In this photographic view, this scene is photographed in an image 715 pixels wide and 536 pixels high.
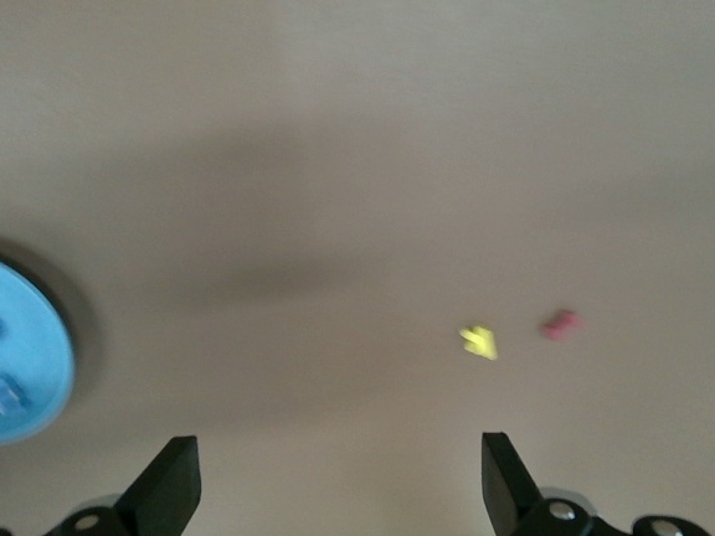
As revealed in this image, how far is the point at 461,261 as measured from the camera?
438 mm

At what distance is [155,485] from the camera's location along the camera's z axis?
0.394 feet

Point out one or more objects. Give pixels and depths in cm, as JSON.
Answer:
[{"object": "red letter", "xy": [561, 325], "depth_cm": 46.1}, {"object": "blue plate", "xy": [11, 366], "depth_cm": 45.1}]

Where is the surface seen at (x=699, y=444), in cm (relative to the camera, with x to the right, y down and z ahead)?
(39.1, 20.3, 53.3)

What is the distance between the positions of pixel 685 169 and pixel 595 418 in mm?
273

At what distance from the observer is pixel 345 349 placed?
46.8cm

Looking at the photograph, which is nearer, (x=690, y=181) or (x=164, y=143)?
(x=164, y=143)

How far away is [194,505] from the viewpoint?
0.476 ft

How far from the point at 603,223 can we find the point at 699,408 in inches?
10.32

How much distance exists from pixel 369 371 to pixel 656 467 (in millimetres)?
364

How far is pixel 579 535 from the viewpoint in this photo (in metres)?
0.094

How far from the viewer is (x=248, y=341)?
18.17 inches

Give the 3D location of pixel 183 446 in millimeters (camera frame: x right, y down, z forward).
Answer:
(-51, 52, 140)

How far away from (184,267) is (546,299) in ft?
1.110

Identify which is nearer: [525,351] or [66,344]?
[66,344]

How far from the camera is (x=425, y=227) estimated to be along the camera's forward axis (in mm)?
425

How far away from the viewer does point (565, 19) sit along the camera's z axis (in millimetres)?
366

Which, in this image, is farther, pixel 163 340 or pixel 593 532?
pixel 163 340
